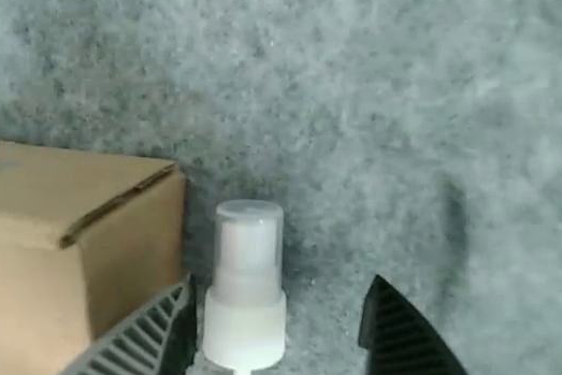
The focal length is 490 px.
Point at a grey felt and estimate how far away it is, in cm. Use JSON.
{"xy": [411, 110], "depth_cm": 12.5}
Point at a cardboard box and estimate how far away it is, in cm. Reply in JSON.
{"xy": [35, 246], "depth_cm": 10.4}
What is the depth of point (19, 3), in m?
0.138
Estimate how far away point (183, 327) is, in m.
0.115
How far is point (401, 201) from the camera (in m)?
0.133
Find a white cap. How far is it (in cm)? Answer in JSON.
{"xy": [243, 340], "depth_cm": 13.1}
